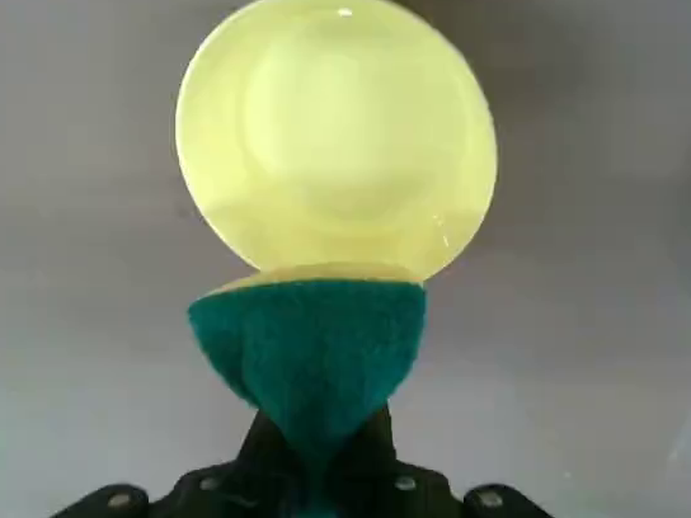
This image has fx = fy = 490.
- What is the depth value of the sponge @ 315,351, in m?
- Looks like 0.123 meters.
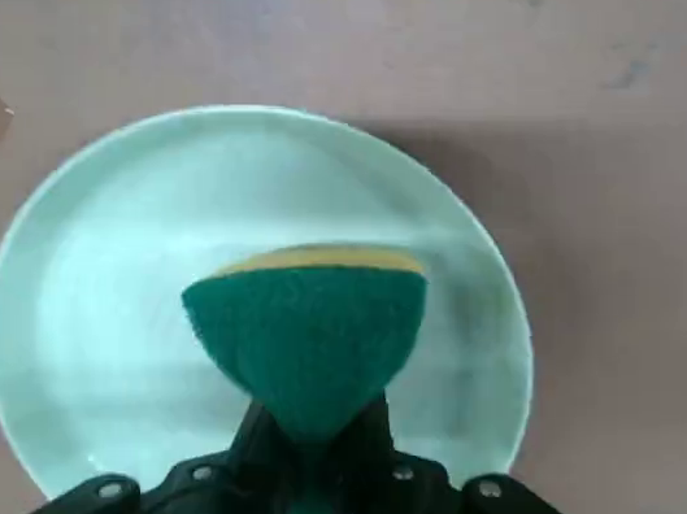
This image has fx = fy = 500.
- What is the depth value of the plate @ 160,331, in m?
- Looks like 0.183 meters.
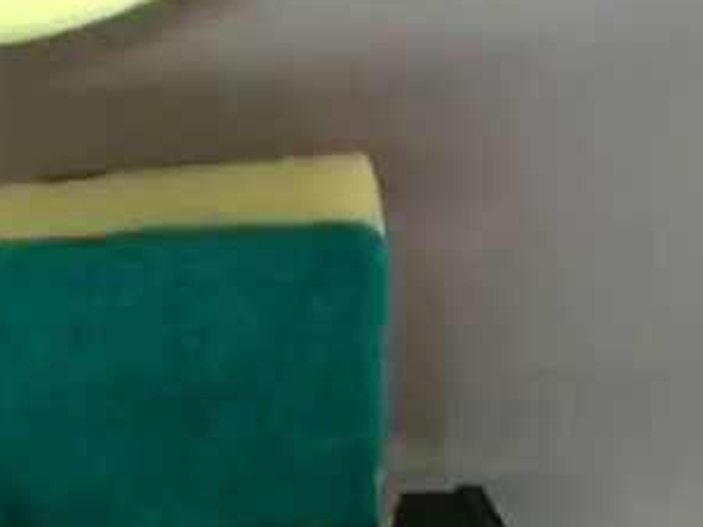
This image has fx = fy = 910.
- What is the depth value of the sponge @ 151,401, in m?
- Looks like 0.118 meters.
